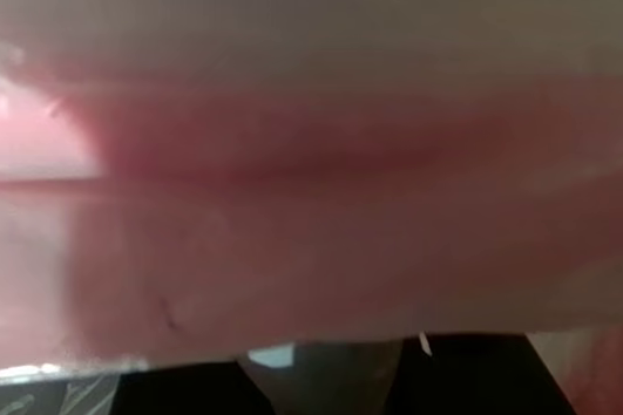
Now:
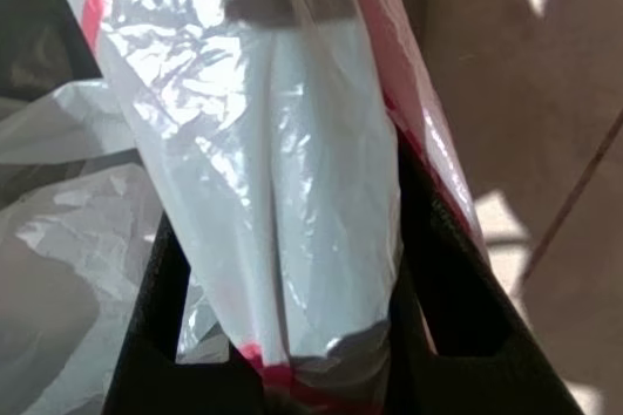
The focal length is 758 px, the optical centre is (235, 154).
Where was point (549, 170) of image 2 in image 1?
out of view
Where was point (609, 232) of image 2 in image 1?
out of view
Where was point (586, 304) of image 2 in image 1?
out of view
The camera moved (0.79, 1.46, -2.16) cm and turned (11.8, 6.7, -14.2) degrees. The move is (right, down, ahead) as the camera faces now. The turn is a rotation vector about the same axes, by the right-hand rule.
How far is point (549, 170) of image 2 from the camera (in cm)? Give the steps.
Same point in image 1: out of view, so can't triangulate
Depth by eye: about 32.6 cm
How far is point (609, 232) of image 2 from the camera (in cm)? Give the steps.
Same point in image 1: out of view, so can't triangulate
Depth by eye: about 32.0 cm
